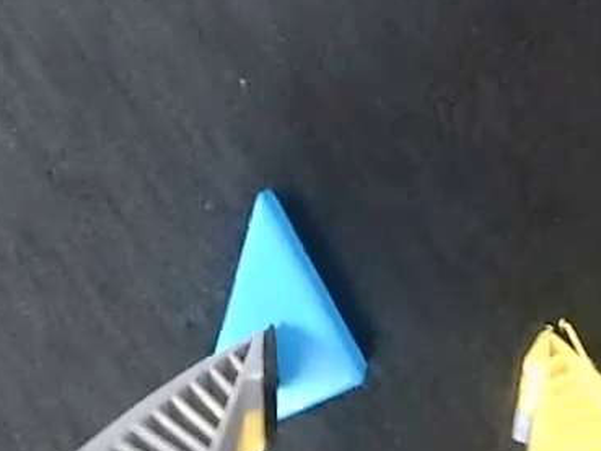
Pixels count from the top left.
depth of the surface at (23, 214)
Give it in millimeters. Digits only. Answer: 122
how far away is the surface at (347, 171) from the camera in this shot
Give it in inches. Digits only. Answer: 4.4
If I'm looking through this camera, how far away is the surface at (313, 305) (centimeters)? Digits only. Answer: 11.6
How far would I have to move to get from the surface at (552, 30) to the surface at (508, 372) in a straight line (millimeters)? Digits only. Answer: 51
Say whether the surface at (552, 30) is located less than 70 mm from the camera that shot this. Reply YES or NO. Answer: NO
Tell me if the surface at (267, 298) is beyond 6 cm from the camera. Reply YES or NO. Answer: YES
